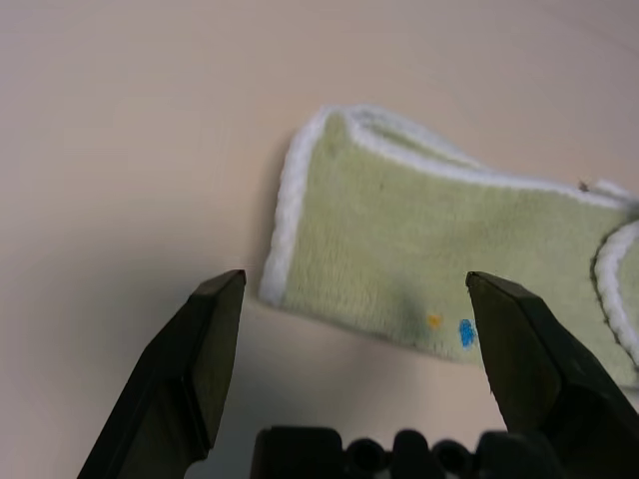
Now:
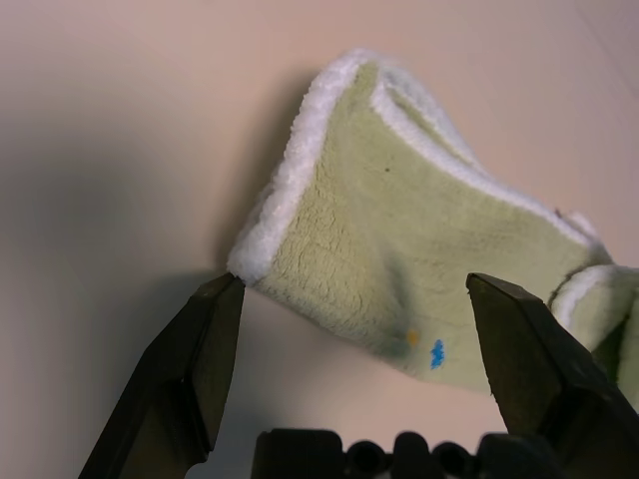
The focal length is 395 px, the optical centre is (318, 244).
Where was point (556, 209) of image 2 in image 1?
[580, 181]
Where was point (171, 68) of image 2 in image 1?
[190, 158]
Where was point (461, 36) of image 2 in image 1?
[432, 62]
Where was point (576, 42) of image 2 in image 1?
[557, 29]
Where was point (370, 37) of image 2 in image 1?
[346, 88]
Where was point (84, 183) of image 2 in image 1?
[142, 254]
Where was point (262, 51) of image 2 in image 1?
[256, 126]
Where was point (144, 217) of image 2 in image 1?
[189, 269]
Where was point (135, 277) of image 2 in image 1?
hidden
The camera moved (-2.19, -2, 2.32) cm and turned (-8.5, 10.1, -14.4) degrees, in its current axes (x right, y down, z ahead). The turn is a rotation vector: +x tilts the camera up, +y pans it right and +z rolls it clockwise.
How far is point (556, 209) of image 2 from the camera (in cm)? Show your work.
Match in image 1: (580, 181)
Lens distortion: small
Without the rotation = (580, 181) rotated by (8.5, -10.1, 14.4) degrees = (508, 184)
Parallax in x = 508 - 556 = -48 px
Pixels from centre = 508 - 318 = 190 px
Depth = (focal length * move right - pixels from centre * move ahead) / parallax = (395 * (-2.19) - 190 * 2.32) / (-48) = (-865.05 - 440.8) / (-48) = -1305.85 / (-48) = 27.2 cm
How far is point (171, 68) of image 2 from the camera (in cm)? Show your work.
Match in image 1: (190, 158)
Lens distortion: small
Without the rotation = (190, 158) rotated by (8.5, -10.1, 14.4) degrees = (136, 42)
Parallax in x = 136 - 171 = -35 px
Pixels from centre = 136 - 318 = -182 px
Depth = (focal length * move right - pixels from centre * move ahead) / parallax = (395 * (-2.19) - (-182) * 2.32) / (-35) = (-865.05 - (-422.24)) / (-35) = -442.81 / (-35) = 12.7 cm
